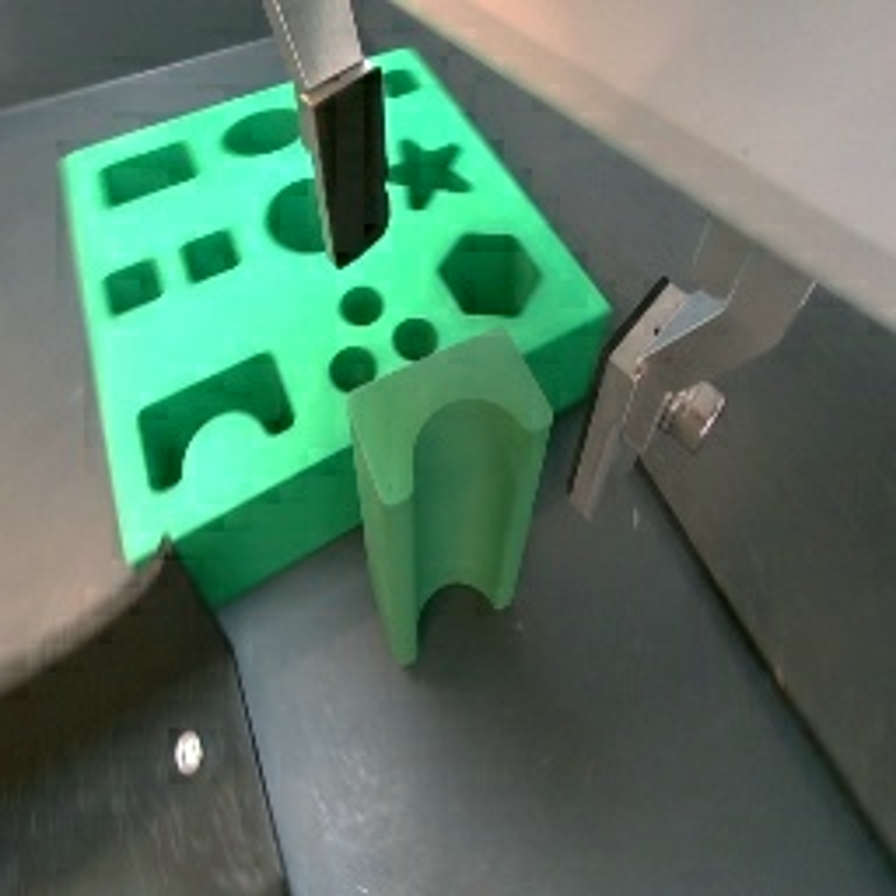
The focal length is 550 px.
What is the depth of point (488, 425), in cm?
18.1
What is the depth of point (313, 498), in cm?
23.7
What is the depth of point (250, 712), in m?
0.227
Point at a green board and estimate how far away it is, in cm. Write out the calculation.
Location: (229, 351)
Opposite edges: (101, 405), (505, 175)
Span in the image = sqrt((505 - 101)**2 + (405 - 175)**2) = 465 px
Actual span ~ 22.7 cm
Distance = focal length * actual span / span in the image = 550 * 22.7 / 465 = 26.8 cm
